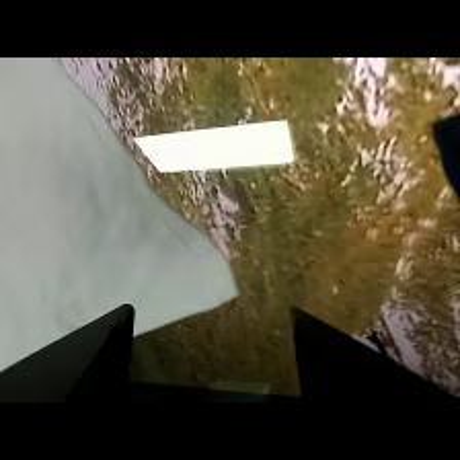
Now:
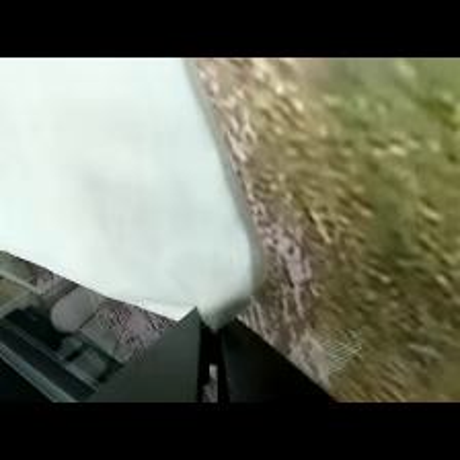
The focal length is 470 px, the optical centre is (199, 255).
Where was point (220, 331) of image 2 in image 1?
on the gripper
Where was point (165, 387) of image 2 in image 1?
on the gripper
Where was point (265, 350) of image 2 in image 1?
on the gripper
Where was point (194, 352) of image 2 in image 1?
on the gripper
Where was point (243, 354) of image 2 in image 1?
on the gripper
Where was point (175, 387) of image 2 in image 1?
on the gripper
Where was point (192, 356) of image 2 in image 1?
on the gripper
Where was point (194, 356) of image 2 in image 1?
on the gripper
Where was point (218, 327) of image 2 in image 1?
on the gripper
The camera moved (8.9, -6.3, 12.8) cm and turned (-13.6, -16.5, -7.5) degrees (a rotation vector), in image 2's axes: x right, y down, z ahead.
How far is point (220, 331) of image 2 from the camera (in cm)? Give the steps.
In image 1: it moves with the camera, so can't triangulate
Estimated depth ≈ 14.1 cm
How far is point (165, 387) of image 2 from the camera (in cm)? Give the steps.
In image 1: it moves with the camera, so can't triangulate
Estimated depth ≈ 10.3 cm
